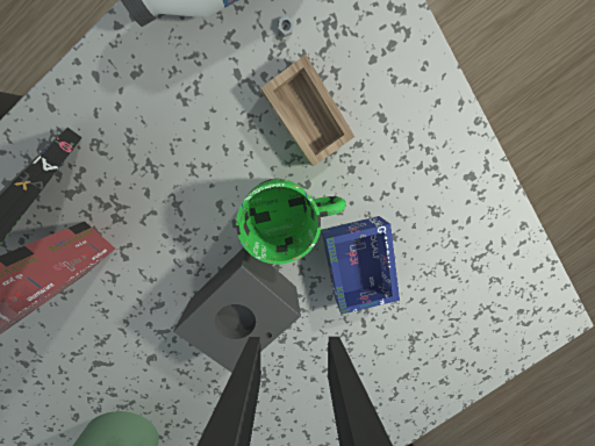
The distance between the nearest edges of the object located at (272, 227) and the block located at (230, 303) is 1.6 cm.
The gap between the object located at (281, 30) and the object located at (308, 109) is 2.5 cm.
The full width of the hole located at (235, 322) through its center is 4.0 cm.
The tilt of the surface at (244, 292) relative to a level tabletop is 0 degrees.
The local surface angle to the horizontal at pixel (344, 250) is 0 degrees.
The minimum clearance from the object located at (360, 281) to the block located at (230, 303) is 4.2 cm.
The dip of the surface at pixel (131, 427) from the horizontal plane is 87 degrees.
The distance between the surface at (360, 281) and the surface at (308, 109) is 20.2 cm.
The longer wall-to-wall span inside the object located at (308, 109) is 6.8 cm.
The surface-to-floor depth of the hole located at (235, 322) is 1.4 cm.
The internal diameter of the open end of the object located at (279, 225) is 6.7 cm.
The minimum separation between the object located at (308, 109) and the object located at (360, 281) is 7.3 cm.
